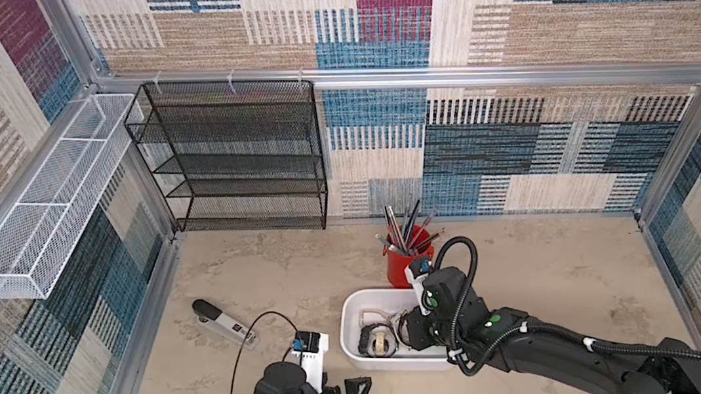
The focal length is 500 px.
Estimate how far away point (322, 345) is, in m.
0.760
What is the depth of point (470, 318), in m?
0.713
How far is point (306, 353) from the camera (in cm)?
73.9
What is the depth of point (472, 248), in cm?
73.6
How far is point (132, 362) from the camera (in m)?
1.039
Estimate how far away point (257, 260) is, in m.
1.162
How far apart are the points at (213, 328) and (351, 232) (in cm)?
39.3
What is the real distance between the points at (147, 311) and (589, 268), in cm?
101.2
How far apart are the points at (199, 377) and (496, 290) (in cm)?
64.1
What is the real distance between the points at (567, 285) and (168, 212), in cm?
88.4
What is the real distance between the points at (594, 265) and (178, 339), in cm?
93.1
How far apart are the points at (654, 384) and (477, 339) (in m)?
0.233
